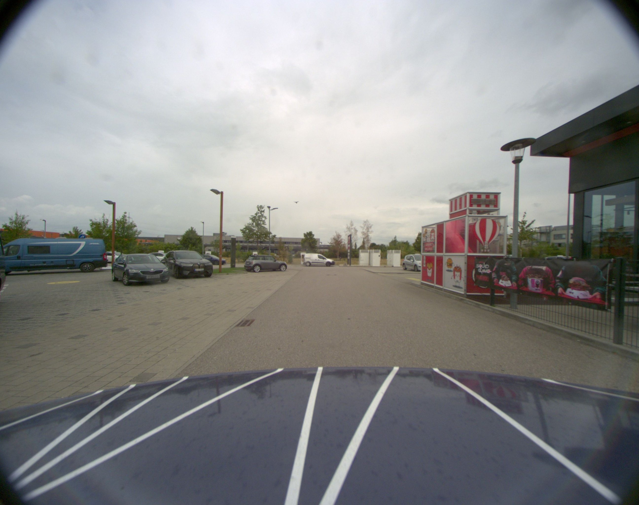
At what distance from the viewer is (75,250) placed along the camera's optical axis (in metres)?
16.1

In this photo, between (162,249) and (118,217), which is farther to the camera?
(162,249)

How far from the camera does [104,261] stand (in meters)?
17.1

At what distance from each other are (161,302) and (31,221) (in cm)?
2695

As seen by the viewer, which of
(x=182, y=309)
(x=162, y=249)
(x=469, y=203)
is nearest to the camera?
(x=182, y=309)

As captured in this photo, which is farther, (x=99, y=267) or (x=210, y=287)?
(x=99, y=267)

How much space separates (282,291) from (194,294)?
3.50m

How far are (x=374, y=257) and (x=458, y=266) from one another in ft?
77.3

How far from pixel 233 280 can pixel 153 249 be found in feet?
99.2

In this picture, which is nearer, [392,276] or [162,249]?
[392,276]

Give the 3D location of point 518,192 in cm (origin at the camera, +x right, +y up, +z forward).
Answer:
(473, 149, 537)

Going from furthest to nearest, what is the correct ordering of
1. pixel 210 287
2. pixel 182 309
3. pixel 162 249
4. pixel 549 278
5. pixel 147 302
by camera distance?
pixel 162 249 → pixel 210 287 → pixel 147 302 → pixel 182 309 → pixel 549 278

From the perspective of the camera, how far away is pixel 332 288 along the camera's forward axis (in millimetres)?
10472

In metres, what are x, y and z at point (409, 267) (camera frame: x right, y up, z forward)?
(8.16, -1.16, 20.70)

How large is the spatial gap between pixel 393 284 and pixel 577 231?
26.4 ft

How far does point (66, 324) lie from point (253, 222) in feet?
54.9

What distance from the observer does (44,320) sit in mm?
5556

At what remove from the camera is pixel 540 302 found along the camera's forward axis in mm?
4399

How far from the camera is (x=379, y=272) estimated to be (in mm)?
19364

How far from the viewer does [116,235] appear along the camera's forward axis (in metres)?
20.5

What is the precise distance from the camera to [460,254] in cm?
774

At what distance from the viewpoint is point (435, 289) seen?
859 centimetres

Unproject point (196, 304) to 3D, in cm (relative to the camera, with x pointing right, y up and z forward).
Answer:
(-418, -164, 753)
